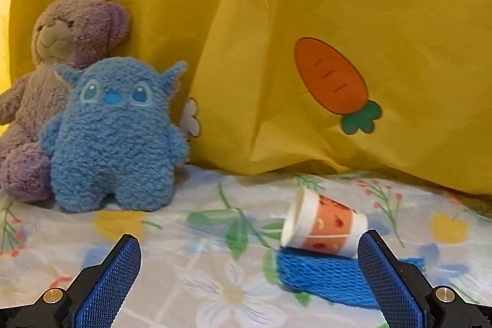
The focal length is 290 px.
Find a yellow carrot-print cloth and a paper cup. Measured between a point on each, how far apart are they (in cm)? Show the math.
Yellow carrot-print cloth: at (432, 22), depth ≈ 28.4 cm
Paper cup: at (319, 224), depth ≈ 28.0 cm
Gap in the image plane ≈ 29.3 cm
Depth gap = 28.4 - 28.0 = 0.4 cm
Total distance = √(gap in the image plane² + depth gap²) = √(29.3² + 0.4²) = 29.3 cm
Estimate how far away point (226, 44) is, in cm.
30.5
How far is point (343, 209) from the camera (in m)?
0.296
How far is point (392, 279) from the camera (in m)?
0.080
